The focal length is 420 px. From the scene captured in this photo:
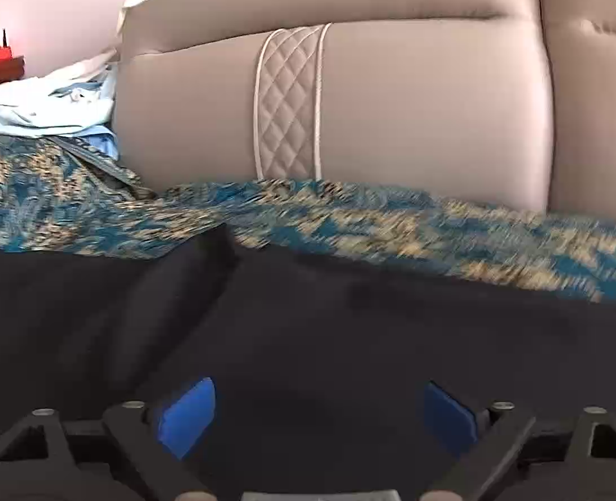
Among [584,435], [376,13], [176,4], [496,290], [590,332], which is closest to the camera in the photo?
[584,435]

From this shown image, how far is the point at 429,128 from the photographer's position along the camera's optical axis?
470 mm

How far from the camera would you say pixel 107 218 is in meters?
0.512

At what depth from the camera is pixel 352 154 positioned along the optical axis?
1.653 ft

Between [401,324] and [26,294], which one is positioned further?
[26,294]

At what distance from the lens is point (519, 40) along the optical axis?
17.18 inches

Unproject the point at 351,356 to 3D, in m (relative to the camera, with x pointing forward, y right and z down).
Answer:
(0.192, 0.020, 0.049)

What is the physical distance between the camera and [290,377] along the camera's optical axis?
0.184 metres

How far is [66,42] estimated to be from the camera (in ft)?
3.213

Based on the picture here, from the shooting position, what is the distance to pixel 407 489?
0.137m

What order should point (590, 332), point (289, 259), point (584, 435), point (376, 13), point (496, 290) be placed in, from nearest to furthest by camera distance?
point (584, 435) < point (590, 332) < point (496, 290) < point (289, 259) < point (376, 13)

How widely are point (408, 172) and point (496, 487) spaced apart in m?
0.460

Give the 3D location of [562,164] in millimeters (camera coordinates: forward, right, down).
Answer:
(439, 306, -109)

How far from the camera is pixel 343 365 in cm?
18.6

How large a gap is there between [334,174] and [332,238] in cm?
18.4

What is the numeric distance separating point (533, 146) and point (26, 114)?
76.9cm

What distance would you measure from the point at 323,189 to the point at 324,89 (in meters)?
0.126

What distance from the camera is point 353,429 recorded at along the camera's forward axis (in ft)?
0.533

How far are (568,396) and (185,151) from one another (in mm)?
565

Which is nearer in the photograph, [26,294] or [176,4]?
[26,294]

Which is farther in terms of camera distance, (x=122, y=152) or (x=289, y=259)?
(x=122, y=152)

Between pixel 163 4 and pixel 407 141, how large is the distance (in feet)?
1.554

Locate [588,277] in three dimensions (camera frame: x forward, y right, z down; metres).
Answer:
(0.254, 0.199, 0.016)
